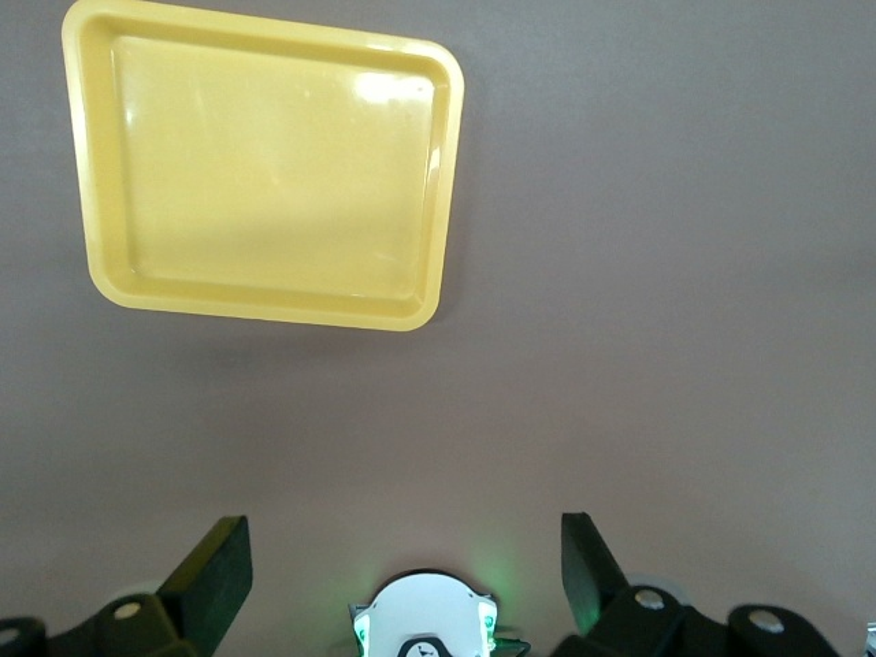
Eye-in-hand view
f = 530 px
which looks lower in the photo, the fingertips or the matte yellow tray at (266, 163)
The fingertips
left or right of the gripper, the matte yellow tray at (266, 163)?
Left
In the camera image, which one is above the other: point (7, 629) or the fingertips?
The fingertips
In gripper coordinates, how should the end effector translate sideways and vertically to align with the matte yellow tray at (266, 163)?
Left: 15.2 centimeters, up: 17.8 centimeters
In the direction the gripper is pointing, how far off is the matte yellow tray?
36.1 centimeters
